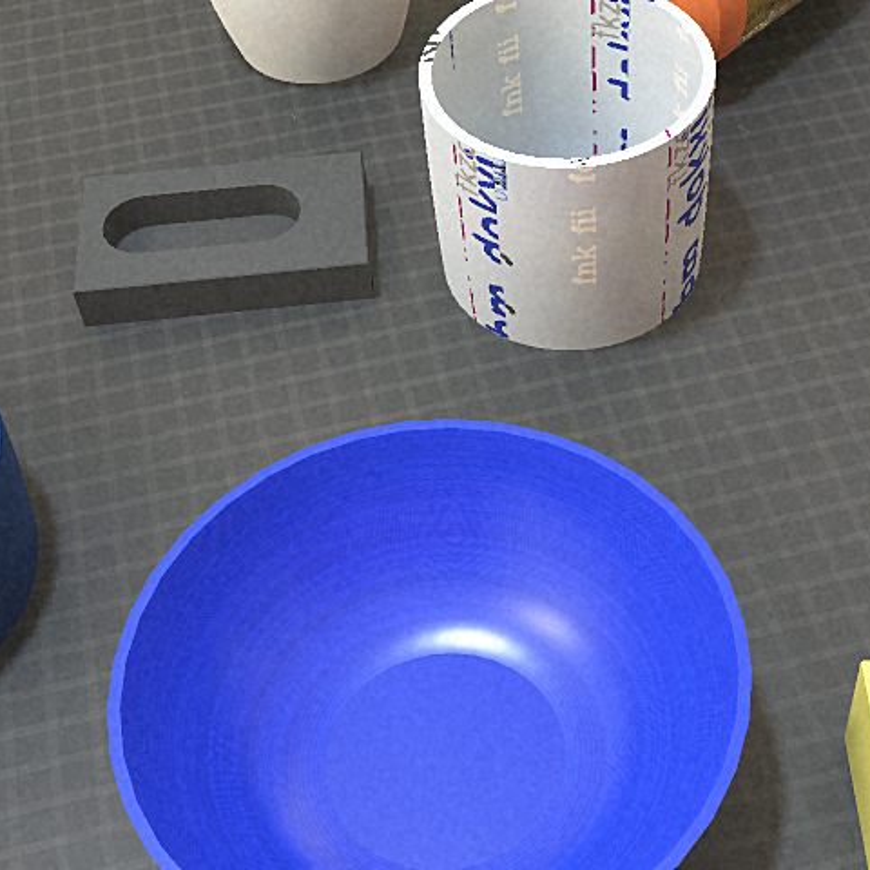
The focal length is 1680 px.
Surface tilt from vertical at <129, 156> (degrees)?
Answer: 90
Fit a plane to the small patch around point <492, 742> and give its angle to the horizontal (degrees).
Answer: 0
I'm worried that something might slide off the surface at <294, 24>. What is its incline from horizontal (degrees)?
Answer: 80
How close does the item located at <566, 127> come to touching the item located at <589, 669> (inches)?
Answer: 2.7
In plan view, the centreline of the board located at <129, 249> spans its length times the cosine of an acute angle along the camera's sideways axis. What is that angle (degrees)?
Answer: 4
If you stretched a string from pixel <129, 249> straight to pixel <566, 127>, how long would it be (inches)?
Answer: 5.9
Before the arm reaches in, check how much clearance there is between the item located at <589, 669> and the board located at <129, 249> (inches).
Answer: 3.9
